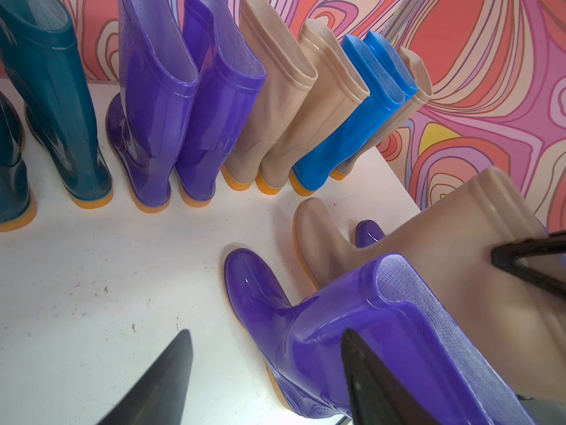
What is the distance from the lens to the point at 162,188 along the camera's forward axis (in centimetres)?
35.1

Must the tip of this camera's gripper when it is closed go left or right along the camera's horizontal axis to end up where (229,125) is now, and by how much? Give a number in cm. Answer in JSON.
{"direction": "left", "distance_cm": 5.9}

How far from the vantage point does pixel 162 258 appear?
0.367 meters

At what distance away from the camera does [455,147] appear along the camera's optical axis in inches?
27.53

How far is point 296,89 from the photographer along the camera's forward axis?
29.9 centimetres

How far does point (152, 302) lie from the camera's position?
0.335m

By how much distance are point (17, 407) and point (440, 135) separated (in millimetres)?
975

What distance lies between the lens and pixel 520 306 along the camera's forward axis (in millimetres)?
228

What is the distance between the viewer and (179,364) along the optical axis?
0.080 metres

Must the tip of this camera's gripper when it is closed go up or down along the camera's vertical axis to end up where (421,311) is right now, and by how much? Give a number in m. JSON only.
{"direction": "down", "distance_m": 0.019}

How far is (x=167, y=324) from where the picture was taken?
33.1 centimetres

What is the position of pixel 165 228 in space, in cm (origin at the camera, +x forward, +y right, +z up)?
(39.0, -20.1, -2.5)

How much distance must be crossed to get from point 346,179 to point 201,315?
0.498 meters

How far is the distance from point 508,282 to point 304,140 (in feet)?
0.990

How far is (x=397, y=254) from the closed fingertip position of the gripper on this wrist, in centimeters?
13.9

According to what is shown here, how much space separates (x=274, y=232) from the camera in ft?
1.594

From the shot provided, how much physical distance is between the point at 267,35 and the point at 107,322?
40.6 centimetres

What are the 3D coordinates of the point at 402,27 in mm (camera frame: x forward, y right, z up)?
(751, 364, 534)

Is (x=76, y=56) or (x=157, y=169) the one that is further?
(x=157, y=169)

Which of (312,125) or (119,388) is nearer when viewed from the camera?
(119,388)

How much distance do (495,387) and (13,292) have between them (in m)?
0.492

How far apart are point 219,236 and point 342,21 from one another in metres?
0.667

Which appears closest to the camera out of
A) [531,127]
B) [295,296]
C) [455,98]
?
[295,296]

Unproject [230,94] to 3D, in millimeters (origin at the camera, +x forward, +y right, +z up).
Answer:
(242, -55, 115)

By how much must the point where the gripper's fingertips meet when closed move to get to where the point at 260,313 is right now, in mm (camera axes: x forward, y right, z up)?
(242, -26, -85)

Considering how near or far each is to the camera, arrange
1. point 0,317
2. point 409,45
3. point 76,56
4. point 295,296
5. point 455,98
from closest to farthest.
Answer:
point 76,56
point 0,317
point 295,296
point 455,98
point 409,45

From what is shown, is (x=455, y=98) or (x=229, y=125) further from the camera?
(x=455, y=98)
